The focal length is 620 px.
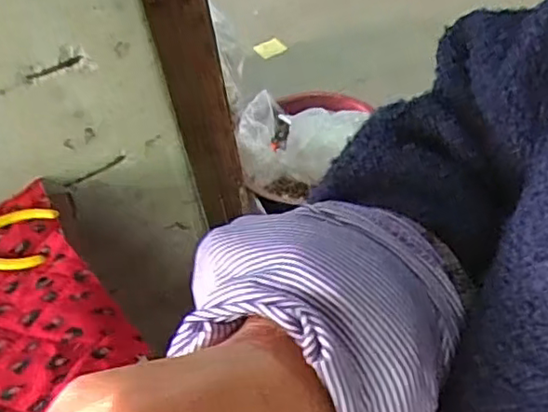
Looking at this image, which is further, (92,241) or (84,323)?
(92,241)

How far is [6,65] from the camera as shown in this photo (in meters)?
0.43

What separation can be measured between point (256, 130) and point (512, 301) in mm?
1311

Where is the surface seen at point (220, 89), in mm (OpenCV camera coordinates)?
(-103, -221, 1189)

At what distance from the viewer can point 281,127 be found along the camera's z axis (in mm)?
1588

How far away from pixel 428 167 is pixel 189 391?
0.18 m

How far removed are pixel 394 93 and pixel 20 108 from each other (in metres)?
1.51

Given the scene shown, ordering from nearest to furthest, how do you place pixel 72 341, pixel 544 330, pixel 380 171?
pixel 544 330 → pixel 380 171 → pixel 72 341

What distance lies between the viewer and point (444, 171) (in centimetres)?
30.6

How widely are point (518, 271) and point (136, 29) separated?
32.1 cm

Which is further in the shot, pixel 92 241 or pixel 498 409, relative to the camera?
pixel 92 241

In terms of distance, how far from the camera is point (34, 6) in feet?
1.35

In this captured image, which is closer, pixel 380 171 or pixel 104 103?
pixel 380 171

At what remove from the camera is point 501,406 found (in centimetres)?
23.8

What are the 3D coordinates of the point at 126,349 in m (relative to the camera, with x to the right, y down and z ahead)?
(-0.092, 0.088, 0.384)

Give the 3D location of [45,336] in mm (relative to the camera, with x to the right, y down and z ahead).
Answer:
(-146, 83, 394)

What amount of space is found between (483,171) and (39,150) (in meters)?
0.34

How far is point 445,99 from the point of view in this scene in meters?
0.33

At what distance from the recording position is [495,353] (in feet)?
0.77

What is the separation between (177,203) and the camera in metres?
0.58

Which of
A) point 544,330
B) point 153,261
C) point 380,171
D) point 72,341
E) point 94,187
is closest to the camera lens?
point 544,330

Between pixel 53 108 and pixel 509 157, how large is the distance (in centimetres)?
32.7

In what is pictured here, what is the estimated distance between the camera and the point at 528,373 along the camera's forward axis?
22.7cm
